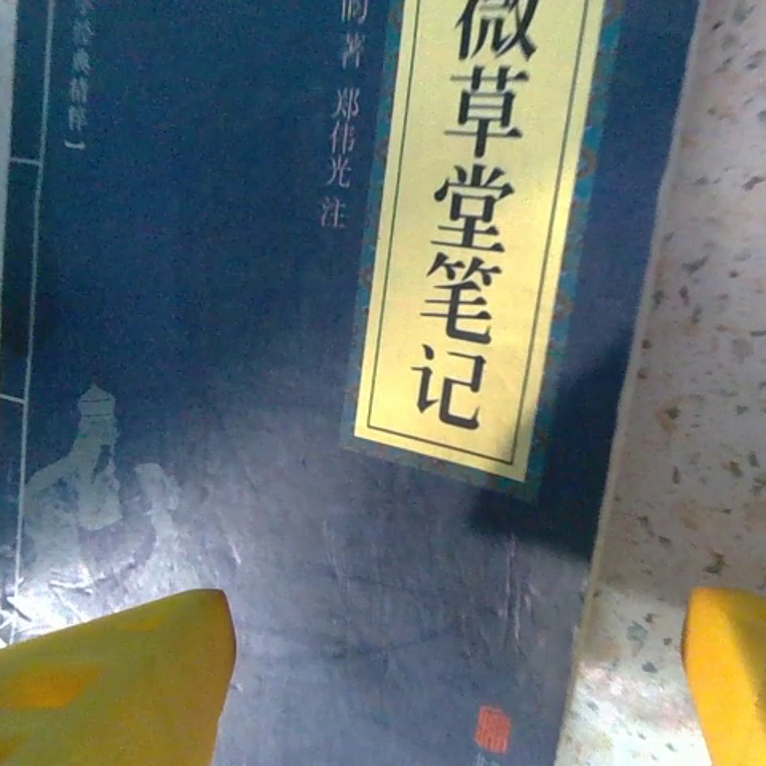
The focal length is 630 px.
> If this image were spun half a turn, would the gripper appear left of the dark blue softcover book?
Yes.
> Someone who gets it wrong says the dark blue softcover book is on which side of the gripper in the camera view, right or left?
Right.
